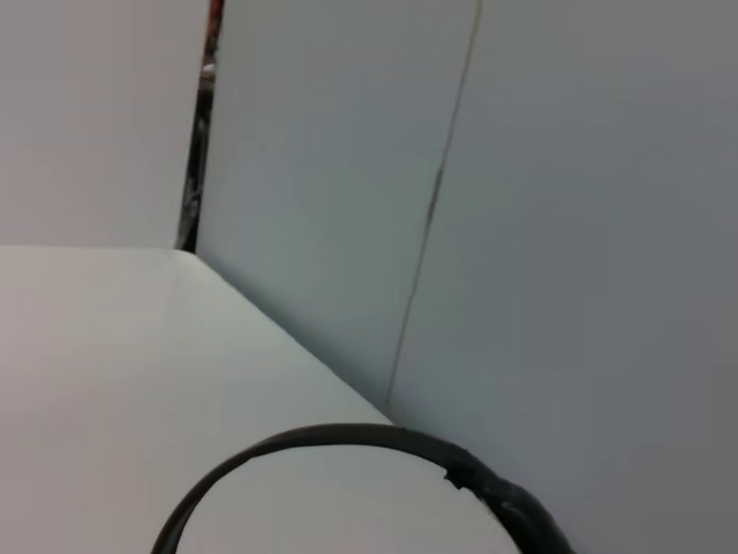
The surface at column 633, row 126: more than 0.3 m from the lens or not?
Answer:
Yep.
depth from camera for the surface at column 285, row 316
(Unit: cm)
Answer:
71.3 cm.
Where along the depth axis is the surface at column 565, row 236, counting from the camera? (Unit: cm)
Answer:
44.7 cm.
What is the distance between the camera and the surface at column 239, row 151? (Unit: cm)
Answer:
77.6 cm.
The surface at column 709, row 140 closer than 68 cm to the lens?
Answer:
Yep.
